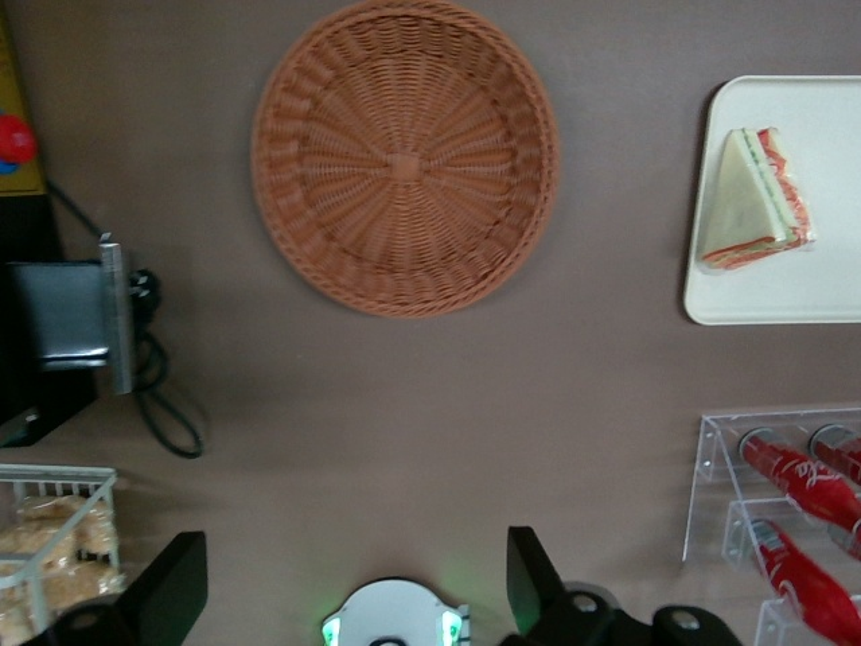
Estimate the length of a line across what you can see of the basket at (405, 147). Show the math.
True span ≈ 29.3 cm
Edge pixels: (252, 158), (557, 158)
Span in the image = 557 − 252 = 305 px
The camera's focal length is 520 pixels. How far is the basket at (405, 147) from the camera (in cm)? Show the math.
Distance from the camera = focal length × true span / span in the image = 520 × 29.3 / 305 = 50.0 cm
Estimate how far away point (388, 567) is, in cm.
68.5
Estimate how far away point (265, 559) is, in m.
0.675
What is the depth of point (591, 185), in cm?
56.3
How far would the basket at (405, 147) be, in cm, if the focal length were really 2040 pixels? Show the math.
Distance from the camera = focal length × true span / span in the image = 2040 × 29.3 / 305 = 196.0 cm
